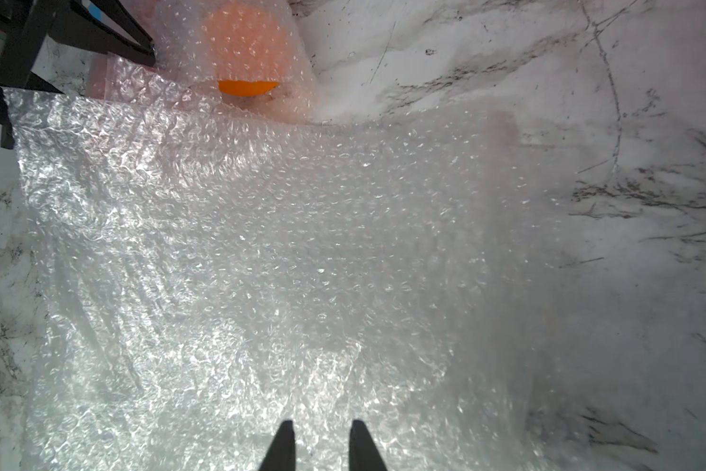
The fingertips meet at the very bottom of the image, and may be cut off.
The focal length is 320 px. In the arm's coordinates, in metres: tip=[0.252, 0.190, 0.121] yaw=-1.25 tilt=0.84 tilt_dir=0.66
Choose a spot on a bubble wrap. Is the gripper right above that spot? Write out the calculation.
Bubble wrap: pixel (274, 271)
Where the gripper would land: (384, 407)
Offset right in the image ~ -0.062 m
Offset up in the image ~ 0.076 m
Image right, in the arm's axes = (cos(yaw), sin(yaw)) = (cos(-1.25), sin(-1.25)) = (0.315, -0.949)
Image up, in the arm's axes = (-sin(yaw), cos(yaw)) = (0.949, 0.315)
Move = offset right * image right + offset up * image up = -0.062 * (0.315, -0.949) + 0.076 * (0.949, 0.315) = (0.053, 0.083) m
Target = tip + move = (0.252, 0.190) + (0.053, 0.083) = (0.305, 0.273) m
Distance to move = sqrt(0.053**2 + 0.083**2) = 0.098 m
Lined up (within 0.02 m)? 0.098 >= 0.02, so no
